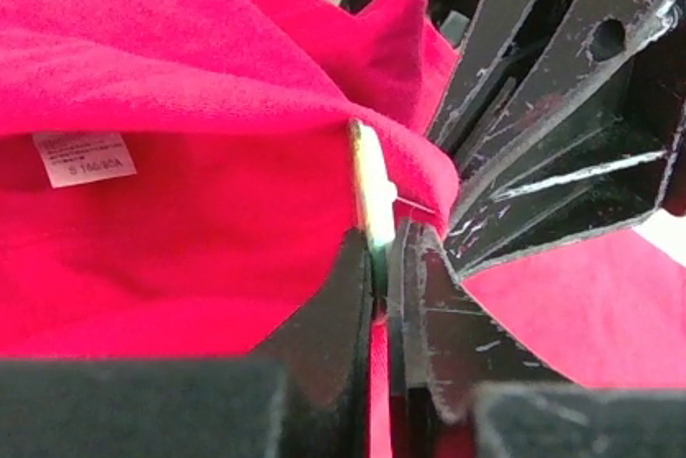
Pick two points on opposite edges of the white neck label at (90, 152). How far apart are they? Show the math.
Actual size ~ 2.6 cm
Edges: (42, 161), (126, 147)
Apparent size = sqrt((126 - 42)**2 + (161 - 147)**2) = 85 px
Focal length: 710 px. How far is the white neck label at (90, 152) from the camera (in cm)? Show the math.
Distance = focal length * actual size / apparent size = 710 * 2.6 / 85 = 21.7 cm
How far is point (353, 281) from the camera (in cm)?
11.2
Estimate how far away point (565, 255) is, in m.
0.392
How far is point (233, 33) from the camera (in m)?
0.204
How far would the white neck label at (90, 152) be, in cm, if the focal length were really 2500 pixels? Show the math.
Distance = focal length * actual size / apparent size = 2500 * 2.6 / 85 = 76.5 cm
